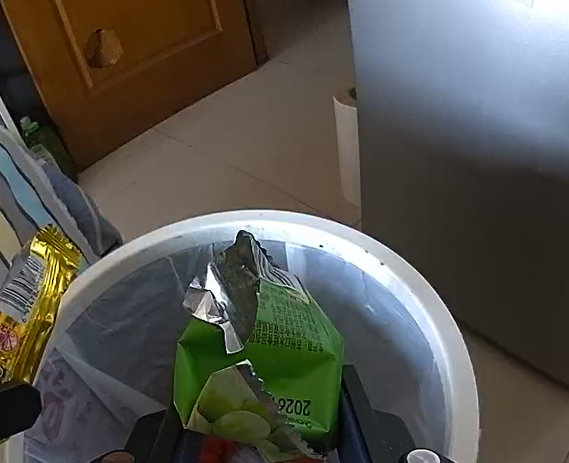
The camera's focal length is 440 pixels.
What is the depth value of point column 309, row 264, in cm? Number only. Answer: 26.1
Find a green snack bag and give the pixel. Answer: column 268, row 352
